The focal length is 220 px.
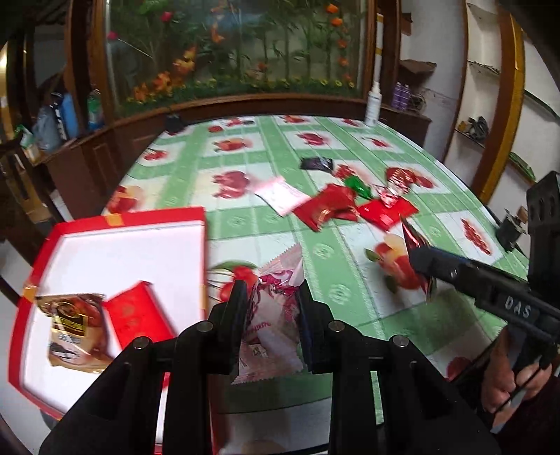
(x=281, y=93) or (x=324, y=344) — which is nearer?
(x=324, y=344)

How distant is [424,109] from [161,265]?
2.023 metres

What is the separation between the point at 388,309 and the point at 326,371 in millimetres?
159

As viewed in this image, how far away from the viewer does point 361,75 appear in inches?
46.27

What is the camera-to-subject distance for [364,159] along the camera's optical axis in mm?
438

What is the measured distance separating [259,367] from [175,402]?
48mm

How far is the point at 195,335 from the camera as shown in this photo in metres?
0.071

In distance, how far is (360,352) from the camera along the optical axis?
6.1 centimetres

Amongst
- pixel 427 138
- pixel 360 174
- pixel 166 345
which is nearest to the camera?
pixel 166 345

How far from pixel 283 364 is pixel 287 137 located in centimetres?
52.6

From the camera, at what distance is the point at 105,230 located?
244 millimetres

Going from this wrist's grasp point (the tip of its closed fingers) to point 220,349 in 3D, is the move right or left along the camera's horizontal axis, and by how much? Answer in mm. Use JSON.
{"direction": "left", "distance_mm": 18}

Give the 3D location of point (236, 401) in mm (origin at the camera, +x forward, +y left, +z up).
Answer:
(129, 26, -136)

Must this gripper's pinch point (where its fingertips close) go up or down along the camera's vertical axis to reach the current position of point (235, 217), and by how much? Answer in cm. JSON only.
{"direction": "up", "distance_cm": 5.1}

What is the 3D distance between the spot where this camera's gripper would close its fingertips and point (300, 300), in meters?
0.038

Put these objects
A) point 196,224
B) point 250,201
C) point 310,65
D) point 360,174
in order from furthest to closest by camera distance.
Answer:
point 310,65 > point 360,174 > point 250,201 > point 196,224

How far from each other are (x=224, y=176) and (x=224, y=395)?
13.07 inches

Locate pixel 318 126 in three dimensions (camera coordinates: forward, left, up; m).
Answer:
(0.603, -0.151, 0.320)

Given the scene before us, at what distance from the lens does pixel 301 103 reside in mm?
1222

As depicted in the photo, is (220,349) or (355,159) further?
(355,159)

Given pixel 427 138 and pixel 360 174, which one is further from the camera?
pixel 427 138

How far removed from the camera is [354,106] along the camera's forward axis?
1.267 m

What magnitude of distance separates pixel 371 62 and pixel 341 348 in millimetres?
1747

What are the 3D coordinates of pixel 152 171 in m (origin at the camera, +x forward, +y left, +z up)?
(0.402, 0.251, 0.124)

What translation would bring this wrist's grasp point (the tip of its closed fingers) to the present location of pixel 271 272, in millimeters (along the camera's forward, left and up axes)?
(-29, -1, 14)

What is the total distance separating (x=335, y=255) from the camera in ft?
0.790

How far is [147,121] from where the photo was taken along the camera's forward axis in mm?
1086
